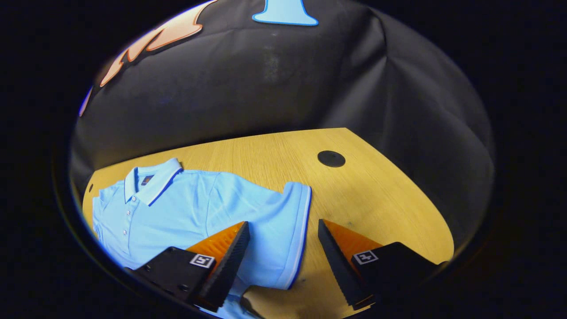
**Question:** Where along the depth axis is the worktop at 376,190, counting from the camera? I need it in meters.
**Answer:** Close to 0.181 m.

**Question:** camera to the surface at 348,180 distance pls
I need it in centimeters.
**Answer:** 20.3 cm from the camera.

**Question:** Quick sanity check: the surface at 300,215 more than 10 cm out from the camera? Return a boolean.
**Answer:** true

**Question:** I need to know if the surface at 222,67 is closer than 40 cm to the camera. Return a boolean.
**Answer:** true

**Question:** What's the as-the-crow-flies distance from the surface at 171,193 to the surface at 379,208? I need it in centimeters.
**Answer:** Looks like 31.0 cm.

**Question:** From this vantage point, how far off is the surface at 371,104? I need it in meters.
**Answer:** Maybe 0.406 m.

